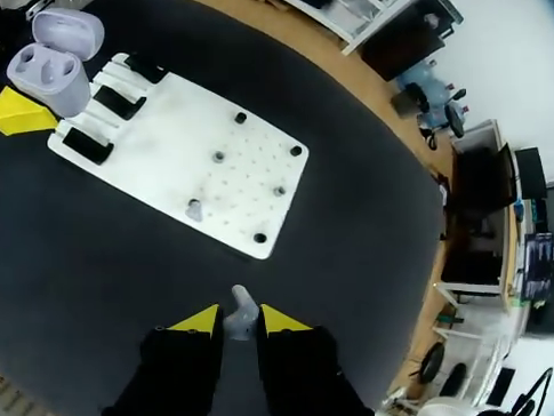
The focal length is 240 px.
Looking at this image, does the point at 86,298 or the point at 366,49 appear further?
the point at 366,49

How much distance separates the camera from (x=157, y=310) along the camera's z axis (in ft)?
0.708

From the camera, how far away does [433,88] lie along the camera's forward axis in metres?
1.600

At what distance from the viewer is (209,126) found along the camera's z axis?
0.264 m

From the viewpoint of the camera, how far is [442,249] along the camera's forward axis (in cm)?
179.8

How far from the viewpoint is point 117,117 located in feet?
0.712

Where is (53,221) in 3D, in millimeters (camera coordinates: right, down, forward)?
(-238, 10, 176)

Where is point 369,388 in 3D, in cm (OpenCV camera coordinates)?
(17.9, 31.8, 32.4)

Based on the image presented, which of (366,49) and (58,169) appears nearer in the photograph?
(58,169)

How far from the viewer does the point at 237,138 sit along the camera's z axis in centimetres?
27.7

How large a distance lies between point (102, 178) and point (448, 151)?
286.5 cm

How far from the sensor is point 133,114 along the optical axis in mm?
207

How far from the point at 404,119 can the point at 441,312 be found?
6.173 ft

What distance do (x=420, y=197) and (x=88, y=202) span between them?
554 millimetres

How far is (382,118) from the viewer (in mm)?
1607

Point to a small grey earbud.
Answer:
(239, 311)

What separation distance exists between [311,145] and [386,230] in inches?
7.36

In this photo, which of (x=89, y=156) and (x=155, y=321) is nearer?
(x=89, y=156)
